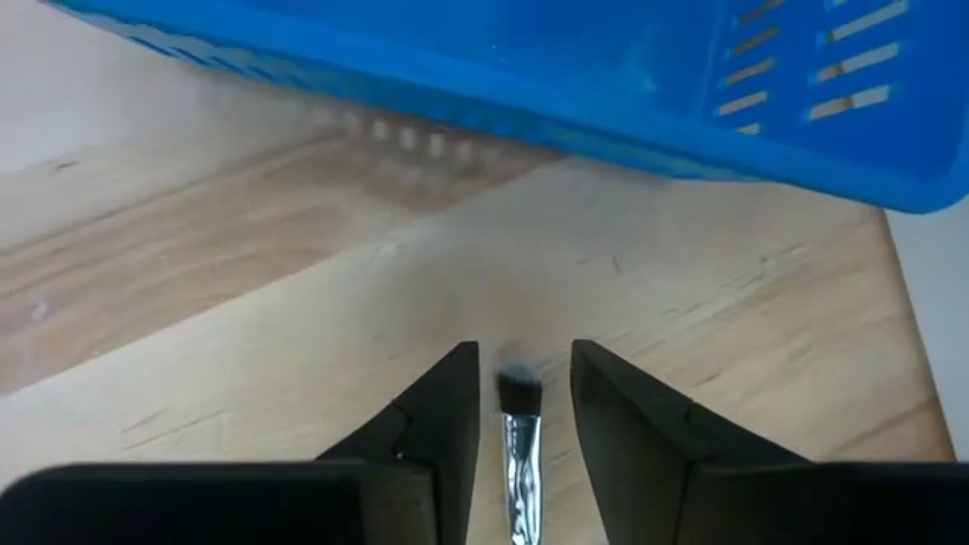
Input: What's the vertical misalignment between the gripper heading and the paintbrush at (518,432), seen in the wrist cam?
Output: Down: 20 millimetres
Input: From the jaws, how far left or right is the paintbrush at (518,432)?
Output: Left: 3 millimetres
